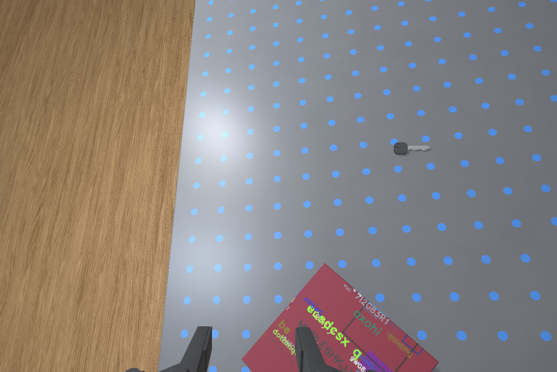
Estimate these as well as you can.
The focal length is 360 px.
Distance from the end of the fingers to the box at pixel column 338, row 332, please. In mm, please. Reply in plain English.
That's about 298 millimeters.
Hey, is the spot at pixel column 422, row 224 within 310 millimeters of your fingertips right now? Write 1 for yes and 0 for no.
0
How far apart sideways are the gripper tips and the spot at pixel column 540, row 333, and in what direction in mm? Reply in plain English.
It comes to 334 millimeters right.
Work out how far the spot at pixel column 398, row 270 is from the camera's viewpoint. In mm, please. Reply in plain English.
Roughly 486 millimeters.
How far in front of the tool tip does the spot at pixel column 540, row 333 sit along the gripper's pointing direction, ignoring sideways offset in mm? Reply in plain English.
The spot at pixel column 540, row 333: 252 millimeters.
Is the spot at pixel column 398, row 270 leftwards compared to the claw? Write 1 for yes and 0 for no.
0
